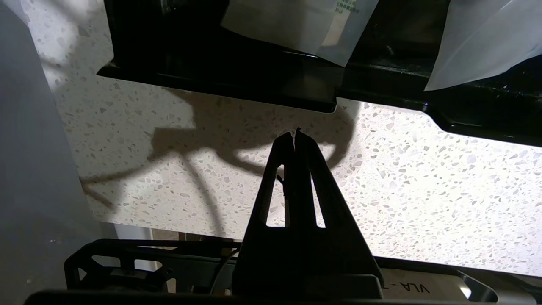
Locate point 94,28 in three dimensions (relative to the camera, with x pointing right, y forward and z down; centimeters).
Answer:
(-8.9, 13.8, -6.3)

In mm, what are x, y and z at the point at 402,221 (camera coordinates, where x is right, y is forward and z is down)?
(104, 215, 55)

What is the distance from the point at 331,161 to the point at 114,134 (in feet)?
0.464

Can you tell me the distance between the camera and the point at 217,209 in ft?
0.700

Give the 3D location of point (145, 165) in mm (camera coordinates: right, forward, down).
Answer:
(-86, 190, 9)

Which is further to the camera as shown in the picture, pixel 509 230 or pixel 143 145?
pixel 509 230

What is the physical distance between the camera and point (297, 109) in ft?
0.530

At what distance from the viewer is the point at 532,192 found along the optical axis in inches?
7.59

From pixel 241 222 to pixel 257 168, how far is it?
0.192ft

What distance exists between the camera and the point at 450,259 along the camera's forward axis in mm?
242

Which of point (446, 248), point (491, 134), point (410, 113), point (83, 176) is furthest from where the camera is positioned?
point (446, 248)

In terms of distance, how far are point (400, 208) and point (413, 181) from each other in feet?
0.089

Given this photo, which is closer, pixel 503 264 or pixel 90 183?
pixel 90 183

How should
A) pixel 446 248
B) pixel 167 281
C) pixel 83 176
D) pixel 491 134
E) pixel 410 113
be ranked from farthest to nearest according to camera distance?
1. pixel 167 281
2. pixel 446 248
3. pixel 83 176
4. pixel 410 113
5. pixel 491 134

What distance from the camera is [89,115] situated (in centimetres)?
16.8

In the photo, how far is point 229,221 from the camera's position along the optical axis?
221 mm

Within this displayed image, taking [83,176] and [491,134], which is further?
[83,176]

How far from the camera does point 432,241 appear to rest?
0.228m

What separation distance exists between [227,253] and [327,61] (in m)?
0.274

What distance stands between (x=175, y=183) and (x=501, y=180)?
22.9 centimetres

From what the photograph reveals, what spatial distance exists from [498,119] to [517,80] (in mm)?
40

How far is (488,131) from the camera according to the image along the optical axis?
0.105 m

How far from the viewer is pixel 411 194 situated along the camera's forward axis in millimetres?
198
